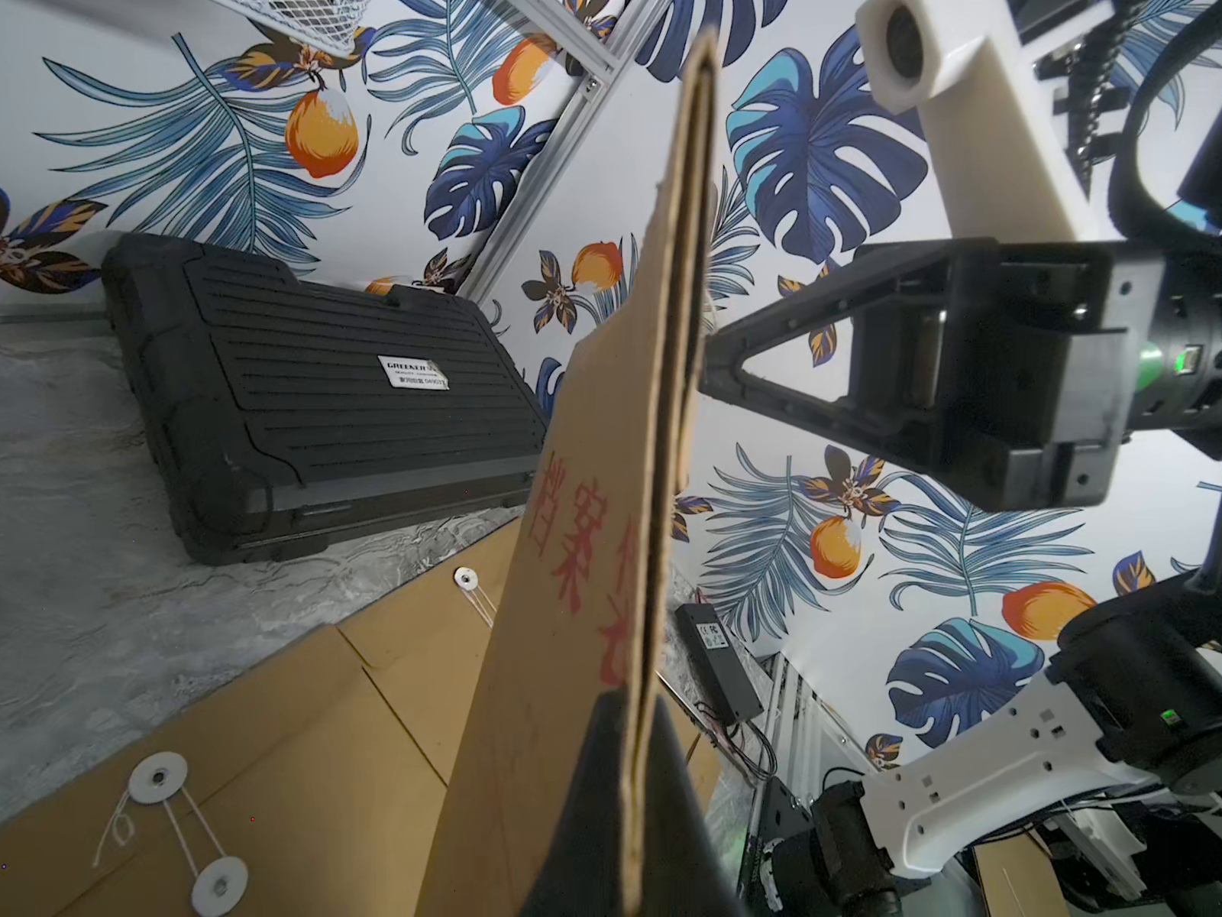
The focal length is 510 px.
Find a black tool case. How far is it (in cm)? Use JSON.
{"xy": [312, 441], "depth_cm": 39.9}
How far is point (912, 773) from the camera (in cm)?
43.4
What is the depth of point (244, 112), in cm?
43.5
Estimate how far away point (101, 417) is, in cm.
38.2
